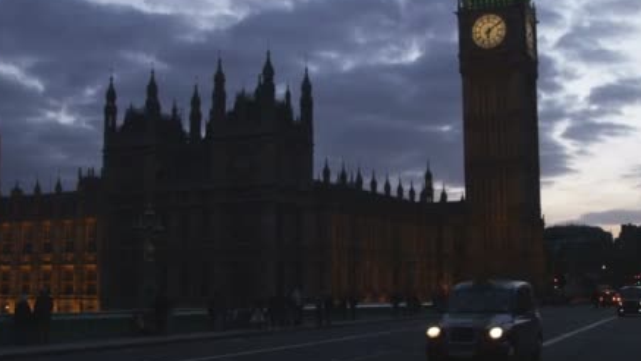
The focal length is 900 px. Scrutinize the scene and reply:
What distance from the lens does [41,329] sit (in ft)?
103

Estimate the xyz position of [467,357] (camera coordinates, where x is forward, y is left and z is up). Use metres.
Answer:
(19.66, -3.22, -3.88)

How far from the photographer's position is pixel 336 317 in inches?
2206

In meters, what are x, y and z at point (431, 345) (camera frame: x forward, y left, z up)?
(20.25, -2.52, -3.72)

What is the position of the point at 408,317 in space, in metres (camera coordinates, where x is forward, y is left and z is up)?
(61.32, -6.01, -9.36)

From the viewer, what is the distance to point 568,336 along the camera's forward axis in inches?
1349

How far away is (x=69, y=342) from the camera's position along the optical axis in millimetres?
32725

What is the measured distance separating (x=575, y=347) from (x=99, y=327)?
717 inches

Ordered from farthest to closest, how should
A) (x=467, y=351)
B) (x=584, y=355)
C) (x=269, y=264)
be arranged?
(x=269, y=264)
(x=584, y=355)
(x=467, y=351)

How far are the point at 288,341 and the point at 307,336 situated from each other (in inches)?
138

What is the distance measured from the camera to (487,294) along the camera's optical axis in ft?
70.6

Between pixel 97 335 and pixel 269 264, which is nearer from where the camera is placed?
pixel 97 335

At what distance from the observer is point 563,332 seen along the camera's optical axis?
123 feet

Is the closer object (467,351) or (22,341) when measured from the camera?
(467,351)

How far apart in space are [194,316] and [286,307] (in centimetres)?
742

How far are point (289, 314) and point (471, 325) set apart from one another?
30.7m

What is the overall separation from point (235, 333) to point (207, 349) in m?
10.1

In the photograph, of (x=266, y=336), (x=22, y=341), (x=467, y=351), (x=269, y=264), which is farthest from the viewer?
(x=269, y=264)

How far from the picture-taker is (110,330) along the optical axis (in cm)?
3633

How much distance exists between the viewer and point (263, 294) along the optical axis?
79280mm

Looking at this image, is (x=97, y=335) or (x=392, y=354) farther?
(x=97, y=335)

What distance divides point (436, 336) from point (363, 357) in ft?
17.1

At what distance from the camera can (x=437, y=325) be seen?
806 inches
